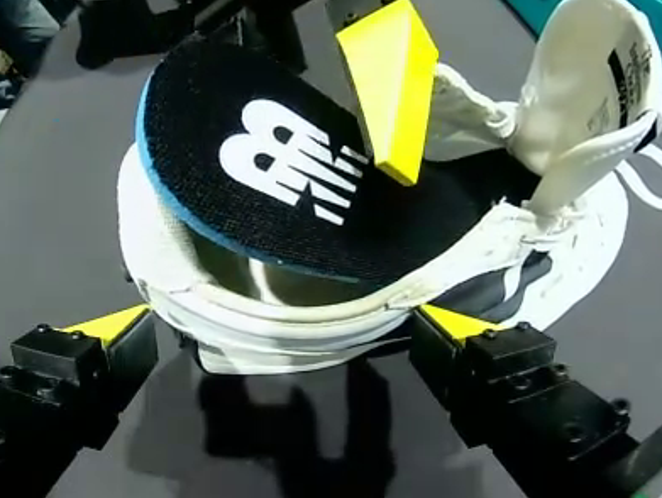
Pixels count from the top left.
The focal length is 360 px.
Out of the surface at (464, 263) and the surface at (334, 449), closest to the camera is the surface at (464, 263).
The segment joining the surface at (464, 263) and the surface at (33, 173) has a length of 303 mm.
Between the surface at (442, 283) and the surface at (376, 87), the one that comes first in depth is the surface at (376, 87).
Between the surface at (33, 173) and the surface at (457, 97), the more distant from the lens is the surface at (33, 173).
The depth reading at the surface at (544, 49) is 99 mm.
